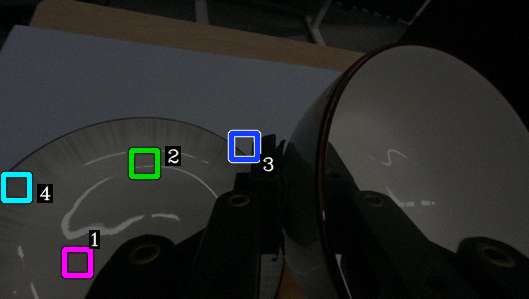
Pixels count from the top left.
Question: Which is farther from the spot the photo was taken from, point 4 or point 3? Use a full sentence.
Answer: Looking at point 4 and point 3, the one further back is point 3.

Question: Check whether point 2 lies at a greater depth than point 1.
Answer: Yes.

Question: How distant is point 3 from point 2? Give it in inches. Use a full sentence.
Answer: distance from point 2 to point 3 is roughly 3.7 inches

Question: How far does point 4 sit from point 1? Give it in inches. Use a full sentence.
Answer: The vector from point 1 to point 4 has a length of 2.3 inches.

